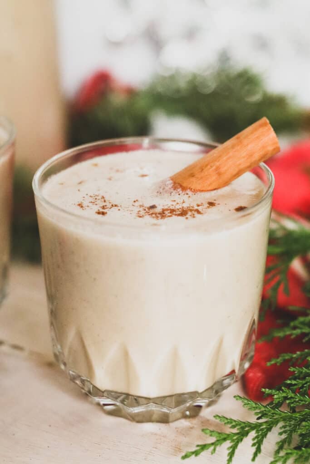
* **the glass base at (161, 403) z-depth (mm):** 297
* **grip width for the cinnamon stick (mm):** 12
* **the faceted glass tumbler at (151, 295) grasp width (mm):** 75
